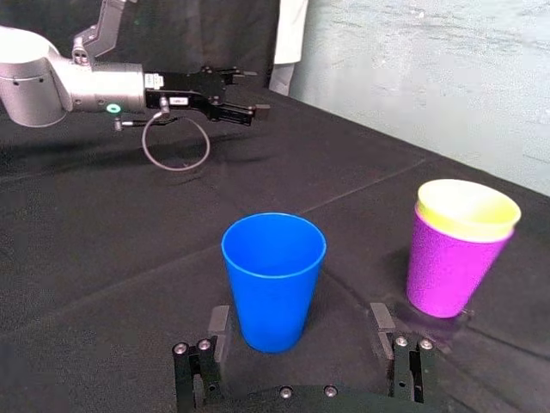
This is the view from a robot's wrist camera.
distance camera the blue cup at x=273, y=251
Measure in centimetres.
24.6cm
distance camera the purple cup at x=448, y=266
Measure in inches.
9.0in
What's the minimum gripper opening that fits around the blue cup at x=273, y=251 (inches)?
2.1in
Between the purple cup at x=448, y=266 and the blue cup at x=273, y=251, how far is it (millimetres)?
121mm
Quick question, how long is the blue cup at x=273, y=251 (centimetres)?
9.2cm
